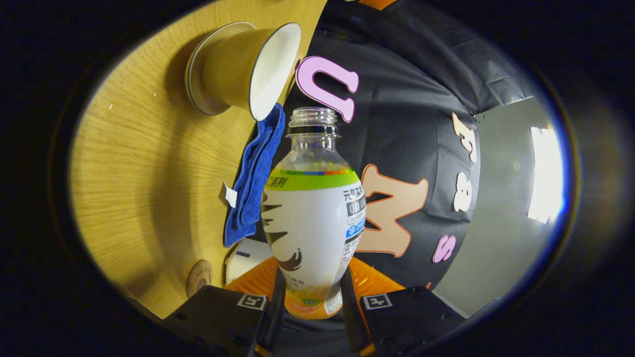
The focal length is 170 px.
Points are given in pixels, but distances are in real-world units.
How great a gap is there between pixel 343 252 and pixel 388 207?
1.946 feet

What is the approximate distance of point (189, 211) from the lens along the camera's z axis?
0.146 meters

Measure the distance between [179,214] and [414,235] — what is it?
0.797 m

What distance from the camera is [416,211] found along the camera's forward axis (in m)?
0.624

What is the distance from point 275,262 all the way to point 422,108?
735 mm

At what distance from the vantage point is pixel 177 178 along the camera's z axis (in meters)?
0.115

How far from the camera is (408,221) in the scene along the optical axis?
1.984 ft

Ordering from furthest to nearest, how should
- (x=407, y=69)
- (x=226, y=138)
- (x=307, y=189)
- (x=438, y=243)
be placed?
(x=438, y=243) → (x=407, y=69) → (x=226, y=138) → (x=307, y=189)

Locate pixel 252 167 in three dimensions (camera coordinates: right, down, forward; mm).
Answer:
(-122, -25, 292)

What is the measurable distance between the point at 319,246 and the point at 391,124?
613 millimetres

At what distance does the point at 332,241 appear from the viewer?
2.85 inches

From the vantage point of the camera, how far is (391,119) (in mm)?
539

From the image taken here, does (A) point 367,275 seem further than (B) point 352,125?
No

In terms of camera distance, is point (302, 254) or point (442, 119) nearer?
point (302, 254)

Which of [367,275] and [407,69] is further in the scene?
[407,69]

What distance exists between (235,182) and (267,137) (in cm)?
12.3

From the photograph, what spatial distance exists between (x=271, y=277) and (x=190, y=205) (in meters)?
0.137

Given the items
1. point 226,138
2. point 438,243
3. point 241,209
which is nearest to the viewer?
point 226,138

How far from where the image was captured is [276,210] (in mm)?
72

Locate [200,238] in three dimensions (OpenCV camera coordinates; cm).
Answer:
(-16.7, 9.6, 17.7)

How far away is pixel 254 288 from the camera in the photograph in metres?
0.072

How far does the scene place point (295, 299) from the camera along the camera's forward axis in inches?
3.33

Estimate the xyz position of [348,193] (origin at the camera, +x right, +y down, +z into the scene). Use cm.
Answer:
(1.5, 0.8, 7.7)
